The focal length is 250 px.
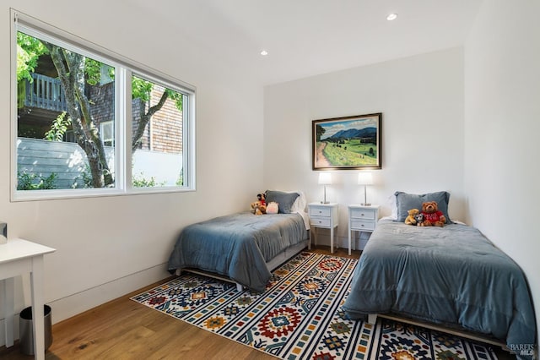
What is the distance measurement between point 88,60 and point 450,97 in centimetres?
418

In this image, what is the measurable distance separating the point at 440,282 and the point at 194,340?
1.75 meters

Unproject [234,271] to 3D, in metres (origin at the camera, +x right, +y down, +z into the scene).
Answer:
(-0.34, 0.87, 2.41)

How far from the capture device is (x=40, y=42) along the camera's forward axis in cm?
197

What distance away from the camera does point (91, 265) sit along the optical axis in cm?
216

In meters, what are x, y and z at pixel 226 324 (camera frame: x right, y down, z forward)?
(-0.33, 1.11, 1.94)

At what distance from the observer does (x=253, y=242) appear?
2.52 metres

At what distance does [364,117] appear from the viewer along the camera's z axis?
385 cm

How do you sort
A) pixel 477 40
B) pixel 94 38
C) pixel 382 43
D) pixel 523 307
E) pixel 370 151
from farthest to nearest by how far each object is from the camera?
pixel 370 151 → pixel 382 43 → pixel 477 40 → pixel 94 38 → pixel 523 307

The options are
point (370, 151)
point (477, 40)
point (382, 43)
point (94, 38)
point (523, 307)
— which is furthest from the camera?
point (370, 151)

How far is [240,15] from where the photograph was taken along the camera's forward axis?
266 cm

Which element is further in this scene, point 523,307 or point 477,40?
point 477,40

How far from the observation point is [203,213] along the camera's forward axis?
335 centimetres

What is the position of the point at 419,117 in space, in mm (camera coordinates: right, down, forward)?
(2095, -880, 3527)

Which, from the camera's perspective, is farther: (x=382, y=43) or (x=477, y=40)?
(x=382, y=43)

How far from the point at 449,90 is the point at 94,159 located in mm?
4252

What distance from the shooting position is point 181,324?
1.96 metres

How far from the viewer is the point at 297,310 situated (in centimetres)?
214

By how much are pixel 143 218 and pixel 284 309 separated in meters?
1.65

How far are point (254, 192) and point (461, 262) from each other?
10.4 ft

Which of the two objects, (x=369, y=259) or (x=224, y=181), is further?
(x=224, y=181)

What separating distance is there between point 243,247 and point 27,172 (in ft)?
5.91

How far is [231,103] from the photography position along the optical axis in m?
3.89
